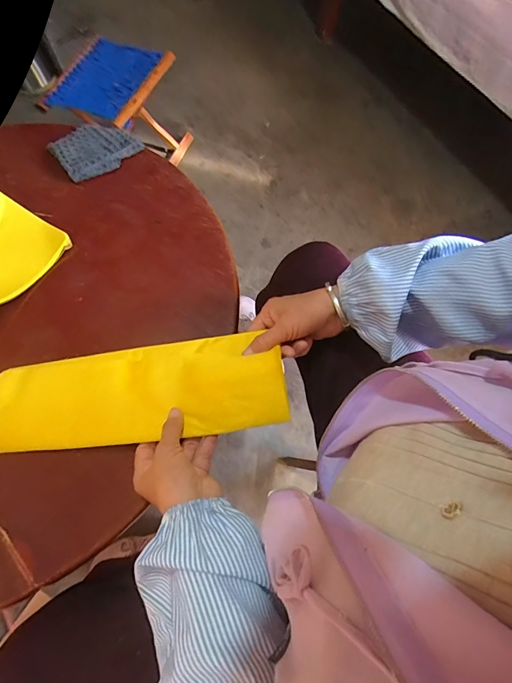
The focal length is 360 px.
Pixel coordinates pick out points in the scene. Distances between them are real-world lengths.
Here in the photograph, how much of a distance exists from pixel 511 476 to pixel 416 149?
1.42 m

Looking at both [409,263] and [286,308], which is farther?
[286,308]

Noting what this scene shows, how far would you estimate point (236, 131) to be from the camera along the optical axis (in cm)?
136.5

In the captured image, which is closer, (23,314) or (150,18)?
(23,314)

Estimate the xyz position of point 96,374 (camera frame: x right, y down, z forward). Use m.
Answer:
(-0.193, 0.040, 0.441)

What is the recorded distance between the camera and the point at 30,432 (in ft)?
1.40

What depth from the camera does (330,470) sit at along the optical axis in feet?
1.06

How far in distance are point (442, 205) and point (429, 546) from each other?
1.40 meters

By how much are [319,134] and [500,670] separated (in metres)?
1.48

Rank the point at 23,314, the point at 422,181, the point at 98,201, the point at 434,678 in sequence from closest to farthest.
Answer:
the point at 434,678 < the point at 23,314 < the point at 98,201 < the point at 422,181

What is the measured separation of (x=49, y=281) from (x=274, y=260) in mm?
718

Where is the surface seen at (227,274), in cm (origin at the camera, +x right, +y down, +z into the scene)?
(-4.1, -9.6, 52.5)

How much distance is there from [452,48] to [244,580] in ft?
4.39

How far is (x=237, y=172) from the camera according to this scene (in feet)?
4.17

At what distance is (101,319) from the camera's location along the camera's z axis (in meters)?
0.52

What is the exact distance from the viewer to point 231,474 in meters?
0.88

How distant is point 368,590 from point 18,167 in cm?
76.5

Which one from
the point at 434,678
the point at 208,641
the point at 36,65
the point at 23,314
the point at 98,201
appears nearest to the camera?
the point at 434,678

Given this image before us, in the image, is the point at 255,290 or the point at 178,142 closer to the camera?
the point at 255,290

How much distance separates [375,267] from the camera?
36.8 cm

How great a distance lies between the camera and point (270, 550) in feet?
0.91

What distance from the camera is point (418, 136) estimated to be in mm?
1327

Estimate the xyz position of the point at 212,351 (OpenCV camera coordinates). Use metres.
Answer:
(-0.052, 0.012, 0.441)
